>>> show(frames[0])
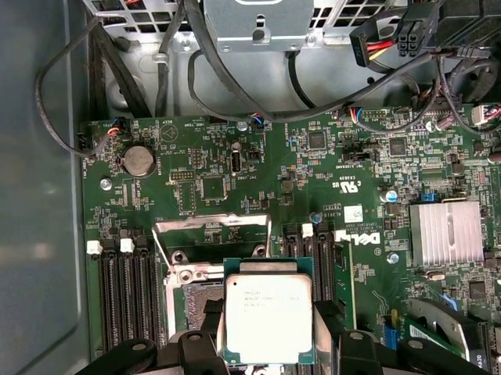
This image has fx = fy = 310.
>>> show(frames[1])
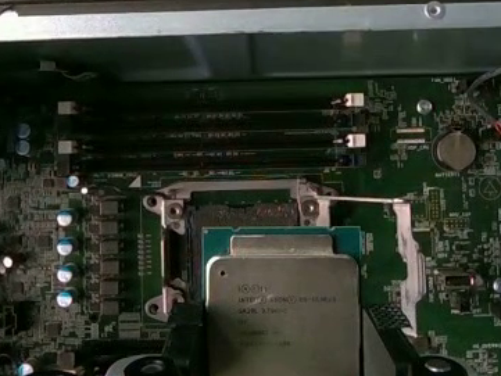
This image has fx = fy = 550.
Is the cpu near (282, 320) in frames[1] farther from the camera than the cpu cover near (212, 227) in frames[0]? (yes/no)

no

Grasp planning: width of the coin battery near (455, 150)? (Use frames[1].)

2.2 cm

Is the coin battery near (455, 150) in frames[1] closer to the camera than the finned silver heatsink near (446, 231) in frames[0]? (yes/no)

no

